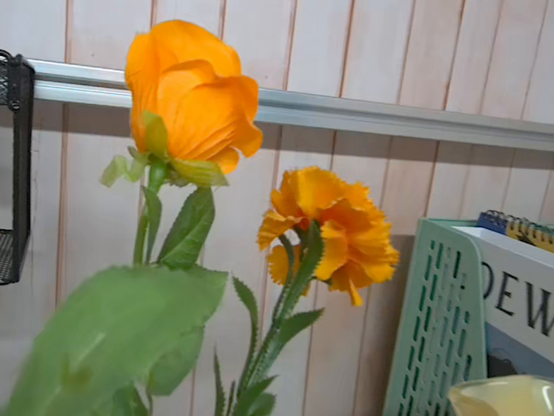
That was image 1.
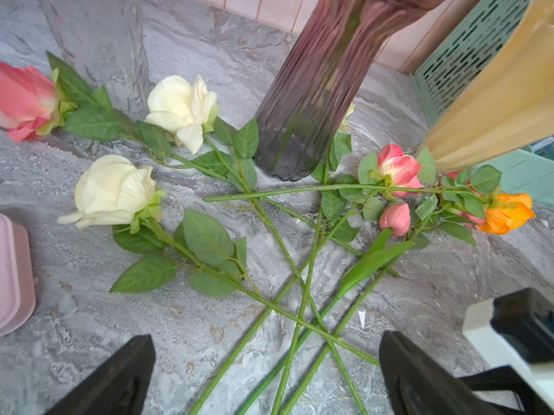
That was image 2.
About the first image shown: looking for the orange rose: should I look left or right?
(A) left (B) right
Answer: A
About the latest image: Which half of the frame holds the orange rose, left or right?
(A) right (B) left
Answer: A
